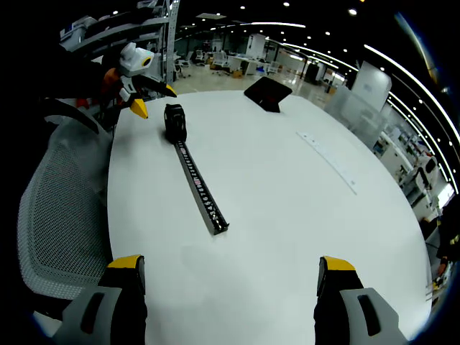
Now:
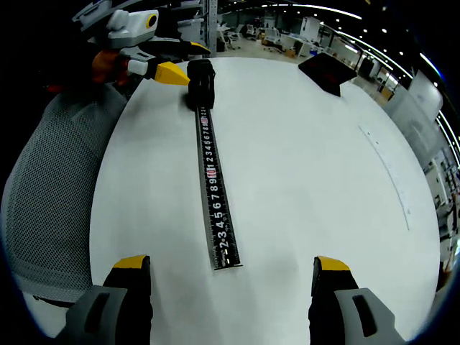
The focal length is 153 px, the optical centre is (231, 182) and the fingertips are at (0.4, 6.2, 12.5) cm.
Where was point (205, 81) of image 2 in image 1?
[180, 122]
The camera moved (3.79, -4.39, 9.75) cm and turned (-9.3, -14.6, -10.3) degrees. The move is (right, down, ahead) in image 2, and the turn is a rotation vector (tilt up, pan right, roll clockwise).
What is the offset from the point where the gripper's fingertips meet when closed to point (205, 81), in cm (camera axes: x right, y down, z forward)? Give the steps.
Match in image 1: (180, 122)
Lens distortion: noticeable, but triangulation still works here
Corrected for the turn = (180, 122) rotated by (9.3, 14.6, 10.3) degrees = (232, 89)
Disparity in x = 232 − 205 = 27 px
Pixels from centre = 232 − 231 = 1 px
Depth = (focal length × move right − pixels from centre × move ahead) / disparity = (153 × 3.79 − 1 × 9.75) / 27 = (579.87 − 9.75) / 27 = 570.12 / 27 = 21.1 cm
Right of the camera ≈ -4.4 cm
Down from the camera ≈ -16.9 cm
From the fingertips = (right, down, depth) − fingertips = (-4.4, -16.9, 21.1) − (0.4, 6.2, 12.5) = (-4.8, -23.1, 8.6) cm
Would closing now pinch that exact spot? no
